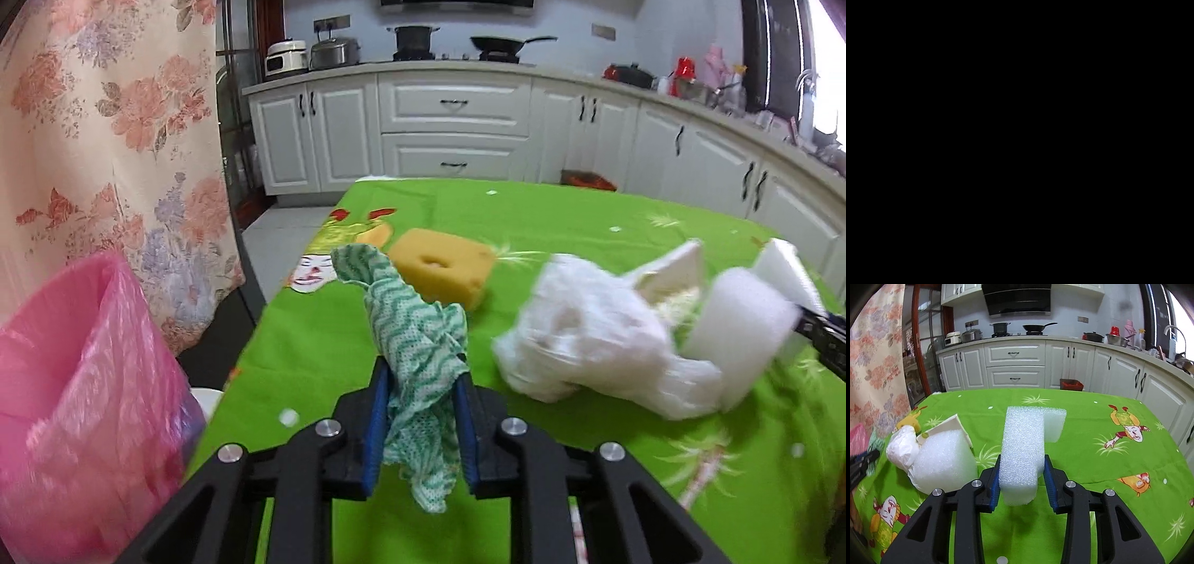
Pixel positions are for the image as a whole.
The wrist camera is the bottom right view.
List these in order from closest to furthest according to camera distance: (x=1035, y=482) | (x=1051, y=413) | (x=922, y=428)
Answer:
(x=1035, y=482), (x=1051, y=413), (x=922, y=428)

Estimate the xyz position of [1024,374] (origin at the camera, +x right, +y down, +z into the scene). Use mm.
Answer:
(16, -626, 1503)

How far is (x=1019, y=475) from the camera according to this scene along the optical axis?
90 millimetres

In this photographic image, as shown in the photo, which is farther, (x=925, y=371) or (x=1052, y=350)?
(x=925, y=371)

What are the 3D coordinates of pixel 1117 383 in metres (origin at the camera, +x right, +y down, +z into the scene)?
(0.753, -0.341, 0.816)

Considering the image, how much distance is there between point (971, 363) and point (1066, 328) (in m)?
1.44

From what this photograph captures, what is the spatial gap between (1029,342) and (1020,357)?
0.21m

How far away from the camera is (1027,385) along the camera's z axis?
158.4 cm

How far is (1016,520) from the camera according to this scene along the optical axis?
0.11 metres

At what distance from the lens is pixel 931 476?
9.0 centimetres

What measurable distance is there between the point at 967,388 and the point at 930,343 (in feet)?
3.43

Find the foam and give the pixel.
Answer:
(1024, 452)

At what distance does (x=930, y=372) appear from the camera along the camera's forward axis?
5.168ft

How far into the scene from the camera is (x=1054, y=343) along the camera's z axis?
4.038 feet

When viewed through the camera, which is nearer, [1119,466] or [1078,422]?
[1119,466]

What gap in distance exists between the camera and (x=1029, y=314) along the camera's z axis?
1.41m

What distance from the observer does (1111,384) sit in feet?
2.99

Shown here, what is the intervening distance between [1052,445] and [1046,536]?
5.21 inches
